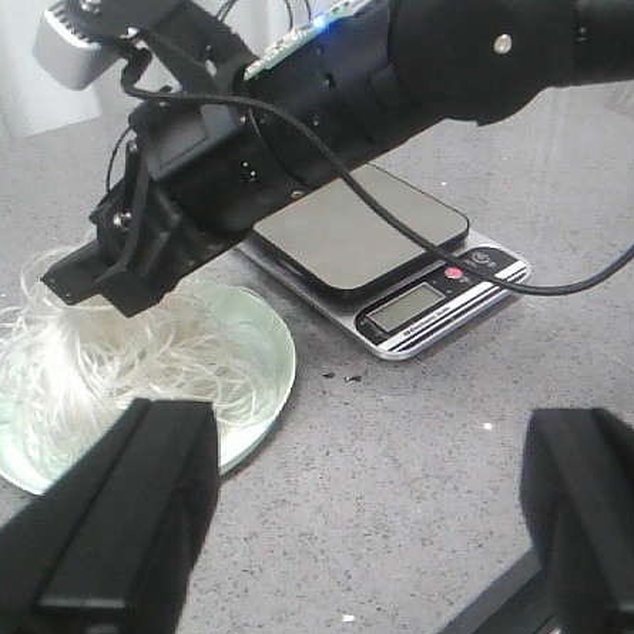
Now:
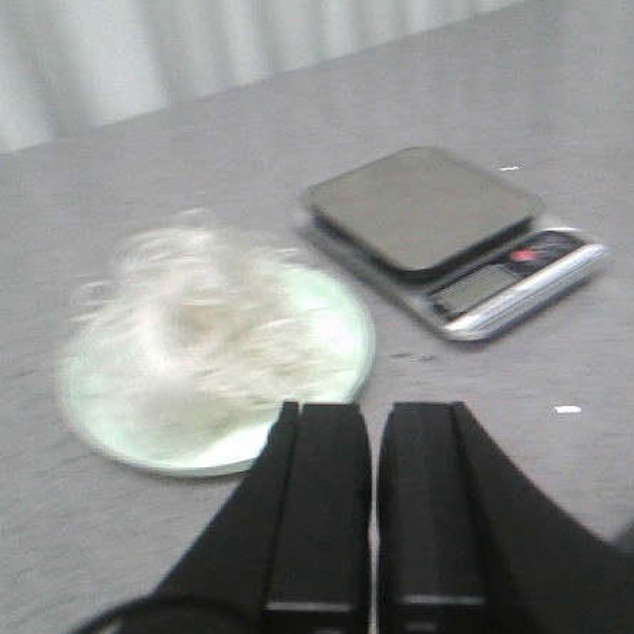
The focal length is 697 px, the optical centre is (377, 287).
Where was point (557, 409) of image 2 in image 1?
[477, 426]
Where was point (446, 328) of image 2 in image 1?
[373, 347]
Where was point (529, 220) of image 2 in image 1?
[458, 237]
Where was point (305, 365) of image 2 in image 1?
[223, 384]
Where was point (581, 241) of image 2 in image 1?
[508, 258]
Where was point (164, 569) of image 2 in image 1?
hidden
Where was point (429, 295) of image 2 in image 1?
[359, 314]
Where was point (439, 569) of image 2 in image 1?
on the gripper
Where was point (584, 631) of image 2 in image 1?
on the gripper
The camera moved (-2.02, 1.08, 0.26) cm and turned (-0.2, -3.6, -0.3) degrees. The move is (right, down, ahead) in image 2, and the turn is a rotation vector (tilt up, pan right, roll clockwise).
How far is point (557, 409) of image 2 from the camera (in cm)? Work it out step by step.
Match in image 1: (477, 426)
Lens distortion: small
Without the rotation = (477, 426) rotated by (0.2, 3.6, 0.3) degrees = (521, 426)
Parallax in x = 521 − 557 = -36 px
Pixels from centre = 521 − 377 = 144 px
Depth = (focal length × move right − pixels from centre × move ahead) / parallax = (697 × (-2.02) − 144 × 0.26) / (-36) = (-1407.94 − 37.44) / (-36) = -1445.38 / (-36) = 40.1 cm
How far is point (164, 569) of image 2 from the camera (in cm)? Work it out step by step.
Match in image 1: hidden, so can't triangulate
Estimated depth ≈ 33.8 cm
